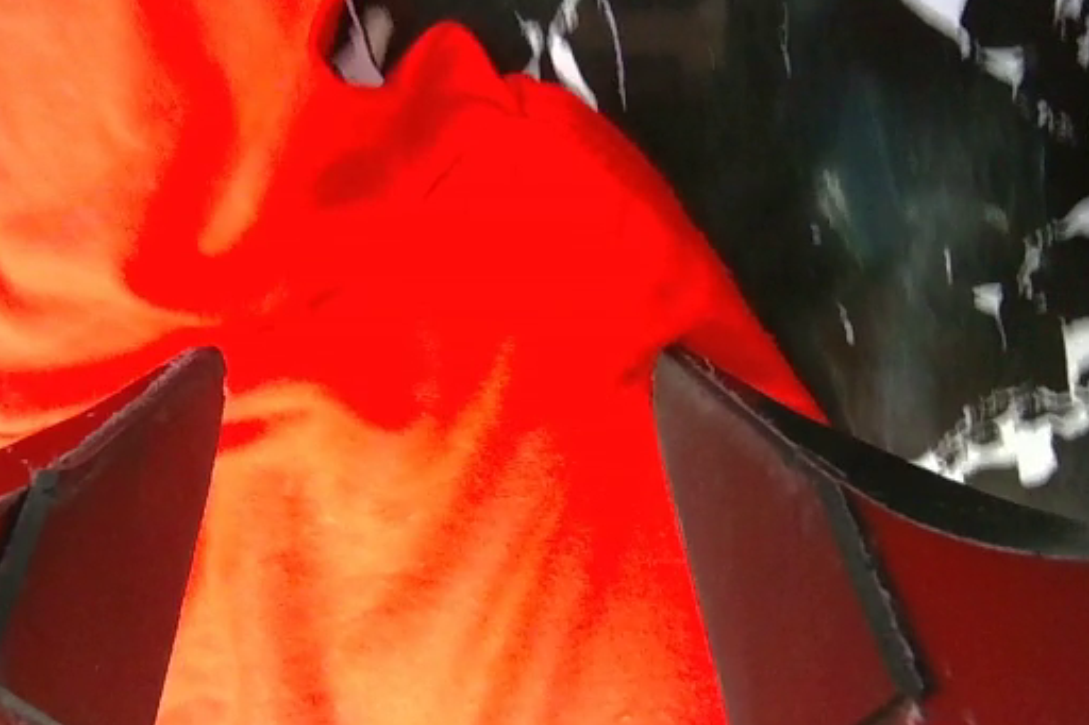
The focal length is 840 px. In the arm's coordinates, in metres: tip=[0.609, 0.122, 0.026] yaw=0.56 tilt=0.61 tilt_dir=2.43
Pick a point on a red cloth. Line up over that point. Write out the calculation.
Red cloth: pixel (64, 152)
Spot straight below the gripper: (442, 351)
Offset right in the image ≈ -0.074 m
Offset up in the image ≈ 0.036 m
Image right, in the arm's axes = (cos(yaw), sin(yaw)) = (cos(0.56), sin(0.56)) = (0.847, 0.531)
Image up, in the arm's axes = (-sin(yaw), cos(yaw)) = (-0.531, 0.847)
Move = offset right × image right + offset up × image up = -0.074 × (0.847, 0.531) + 0.036 × (-0.531, 0.847) = (-0.082, -0.009) m
Goal = tip + move = (0.609, 0.122) + (-0.082, -0.009) = (0.527, 0.113) m
Distance to move = √((-0.082)² + (-0.009)²) = 0.082 m
Already lined up (within 0.02 m)? 0.082 ≥ 0.02, so no
